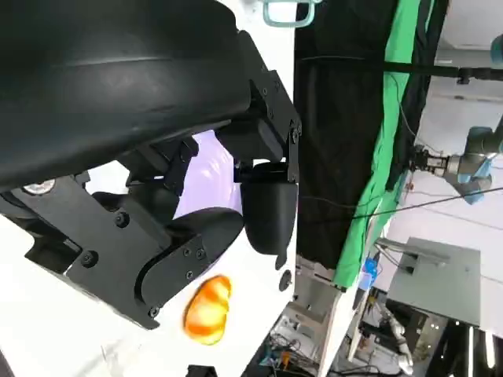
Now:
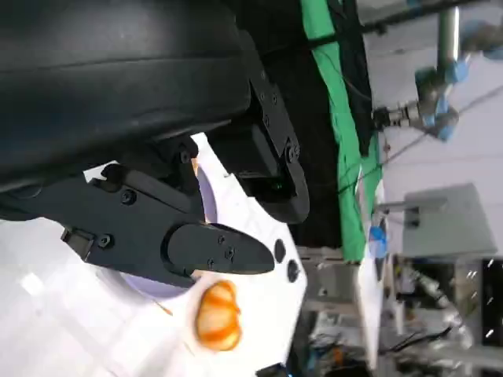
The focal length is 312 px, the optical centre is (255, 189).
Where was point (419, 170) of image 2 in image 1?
[430, 217]
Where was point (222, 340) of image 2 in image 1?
[208, 335]
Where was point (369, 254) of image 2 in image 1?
[355, 283]
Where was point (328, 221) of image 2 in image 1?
[331, 241]
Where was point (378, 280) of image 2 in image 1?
[353, 308]
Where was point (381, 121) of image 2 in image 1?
[419, 163]
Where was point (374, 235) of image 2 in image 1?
[367, 266]
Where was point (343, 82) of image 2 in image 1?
[399, 113]
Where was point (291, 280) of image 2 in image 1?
[280, 289]
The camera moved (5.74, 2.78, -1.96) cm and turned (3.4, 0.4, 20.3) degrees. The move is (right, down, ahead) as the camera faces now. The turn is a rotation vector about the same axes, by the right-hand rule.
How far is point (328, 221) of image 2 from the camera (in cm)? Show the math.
In image 1: (331, 241)
Lens distortion: small
Without the rotation = (331, 241) rotated by (-3.4, -0.4, -20.3) degrees = (346, 230)
Shift in x = 346 - 328 = 18 px
Pixels from centre = 346 - 255 = 91 px
Depth = (focal length * move right - pixels from centre * move ahead) / shift = (312 * 5.74 - 91 * (-1.96)) / 18 = (1790.88 - (-178.36)) / 18 = 1969.24 / 18 = 109.4 cm
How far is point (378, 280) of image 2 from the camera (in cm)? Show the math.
In image 1: (353, 308)
Lens distortion: small
Without the rotation = (353, 308) rotated by (-3.4, -0.4, -20.3) degrees = (392, 287)
Shift in x = 392 - 378 = 14 px
Pixels from centre = 392 - 255 = 137 px
Depth = (focal length * move right - pixels from centre * move ahead) / shift = (312 * 5.74 - 137 * (-1.96)) / 14 = (1790.88 - (-268.52)) / 14 = 2059.4 / 14 = 147.1 cm
